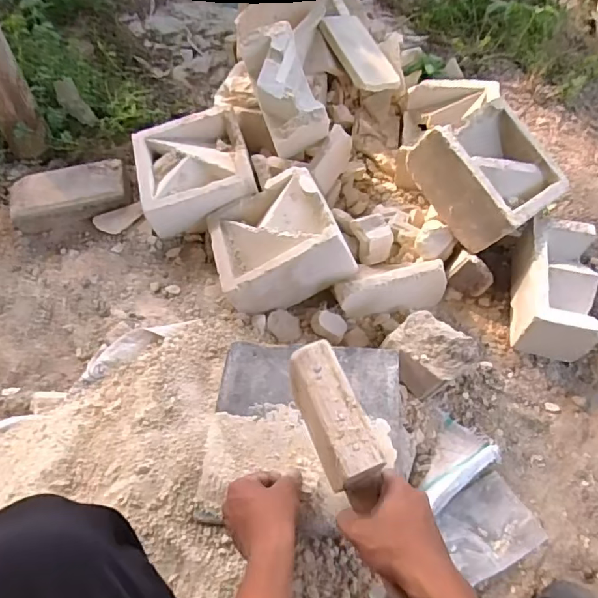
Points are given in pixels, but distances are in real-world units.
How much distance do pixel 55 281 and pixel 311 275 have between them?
470mm

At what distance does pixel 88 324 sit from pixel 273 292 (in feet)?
1.049

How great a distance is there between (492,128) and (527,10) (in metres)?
0.593

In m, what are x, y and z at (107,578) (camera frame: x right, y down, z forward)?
(-0.121, 0.177, 0.317)

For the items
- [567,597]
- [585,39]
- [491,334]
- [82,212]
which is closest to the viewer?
[567,597]

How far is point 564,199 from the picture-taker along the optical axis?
3.105ft

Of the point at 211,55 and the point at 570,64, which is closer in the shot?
the point at 570,64

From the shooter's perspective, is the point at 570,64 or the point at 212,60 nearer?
the point at 570,64

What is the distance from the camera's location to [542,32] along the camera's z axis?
46.75 inches

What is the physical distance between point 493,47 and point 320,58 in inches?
18.05

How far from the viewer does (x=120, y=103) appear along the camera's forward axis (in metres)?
1.044

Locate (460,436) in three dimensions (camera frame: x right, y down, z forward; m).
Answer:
(0.227, 0.193, 0.707)

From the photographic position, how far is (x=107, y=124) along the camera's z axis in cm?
103.9

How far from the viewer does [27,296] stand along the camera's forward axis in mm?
886

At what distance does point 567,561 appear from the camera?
61.6 cm

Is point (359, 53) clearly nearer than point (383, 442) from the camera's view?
No

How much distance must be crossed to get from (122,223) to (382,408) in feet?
1.953

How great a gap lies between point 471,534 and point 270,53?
813 mm

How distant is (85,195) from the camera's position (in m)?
0.960

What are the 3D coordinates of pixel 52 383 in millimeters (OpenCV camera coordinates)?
(-391, 134, 795)

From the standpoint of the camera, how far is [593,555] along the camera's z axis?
61.8 cm

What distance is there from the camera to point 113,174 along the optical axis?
0.950 metres

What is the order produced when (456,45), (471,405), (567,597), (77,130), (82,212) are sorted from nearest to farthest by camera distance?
(567,597) < (471,405) < (82,212) < (77,130) < (456,45)
